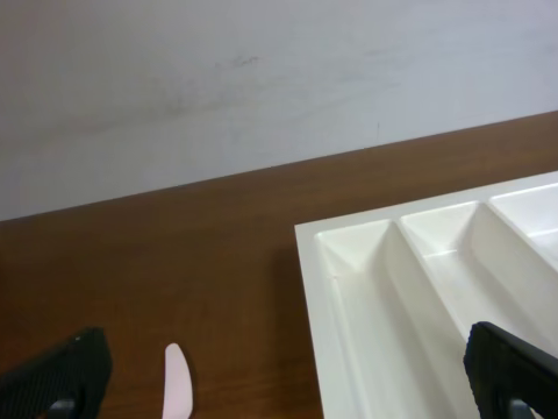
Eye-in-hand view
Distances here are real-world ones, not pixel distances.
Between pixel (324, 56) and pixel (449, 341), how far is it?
0.427 metres
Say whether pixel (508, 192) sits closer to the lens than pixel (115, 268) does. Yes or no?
yes
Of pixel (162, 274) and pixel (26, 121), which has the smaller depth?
pixel (162, 274)
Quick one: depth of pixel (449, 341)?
0.251 metres
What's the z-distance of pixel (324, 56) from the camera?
0.541 metres
